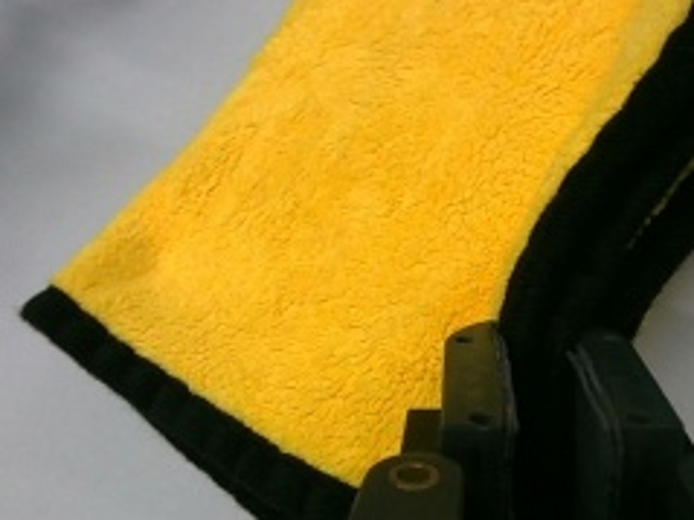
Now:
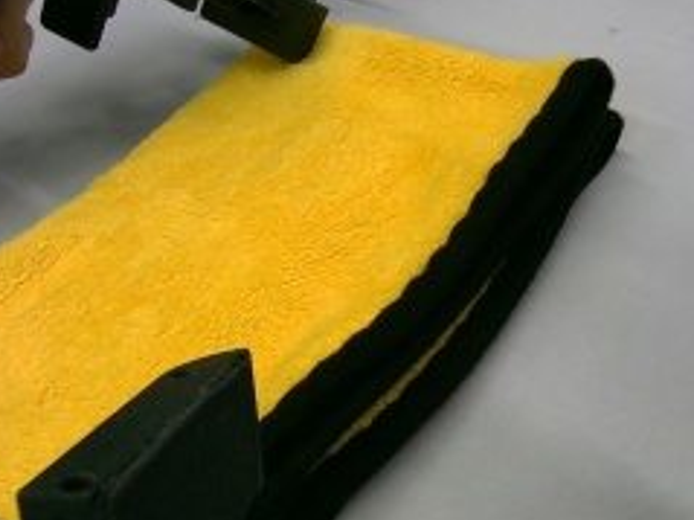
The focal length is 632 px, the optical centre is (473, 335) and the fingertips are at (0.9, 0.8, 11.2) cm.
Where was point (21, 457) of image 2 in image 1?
[282, 374]
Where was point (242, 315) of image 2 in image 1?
[485, 169]
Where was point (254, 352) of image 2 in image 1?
[512, 215]
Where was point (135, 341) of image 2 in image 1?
[363, 225]
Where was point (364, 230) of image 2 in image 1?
[608, 37]
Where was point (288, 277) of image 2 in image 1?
[528, 114]
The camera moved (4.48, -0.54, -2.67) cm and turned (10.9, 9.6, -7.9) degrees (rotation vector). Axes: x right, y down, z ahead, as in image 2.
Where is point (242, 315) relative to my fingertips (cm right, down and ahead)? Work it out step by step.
In image 1: (485, 169)
Lens distortion: small
With the camera's turn undone = (485, 169) rotated by (-10.9, -9.6, 7.9) degrees = (394, 288)
Disparity in x = 394 − 242 = 152 px
Pixels from centre = 394 − 473 = -79 px
Depth = (focal length × move right − pixels from centre × move ahead) ÷ disparity = (632 × 4.48 − (-79) × (-2.67)) ÷ 152 = (2831.36 − 210.93) ÷ 152 = 2620.43 ÷ 152 = 17.2 cm
Right of the camera = (x − centre x) × depth ÷ focal length = (242 − 473) × 17.2 ÷ 632 = -6.3 cm
Down from the camera = (y − centre y) × depth ÷ focal length = (315 − 335) × 17.2 ÷ 632 = -0.5 cm
Offset = (right, down, depth) − fingertips = (-6.3, -0.5, 17.2) − (0.9, 0.8, 11.2) = (-7.2, -1.3, 6.0) cm
Would the fingertips close on that exact spot? no
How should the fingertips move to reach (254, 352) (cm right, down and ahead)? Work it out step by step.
In image 1: (512, 215)
Lens distortion: small
With the camera's turn undone = (512, 215) rotated by (-10.9, -9.6, 7.9) degrees = (414, 336)
Disparity in x = 414 − 254 = 160 px
Pixels from centre = 414 − 473 = -59 px
Depth = (focal length × move right − pixels from centre × move ahead) ÷ disparity = (632 × 4.48 − (-59) × (-2.67)) ÷ 160 = (2831.36 − 157.53) ÷ 160 = 2673.83 ÷ 160 = 16.7 cm
Right of the camera = (x − centre x) × depth ÷ focal length = (254 − 473) × 16.7 ÷ 632 = -5.8 cm
Down from the camera = (y − centre y) × depth ÷ focal length = (352 − 335) × 16.7 ÷ 632 = 0.4 cm
Offset = (right, down, depth) − fingertips = (-5.8, 0.4, 16.7) − (0.9, 0.8, 11.2) = (-6.7, -0.4, 5.5) cm
Would the fingertips close on that exact spot? no
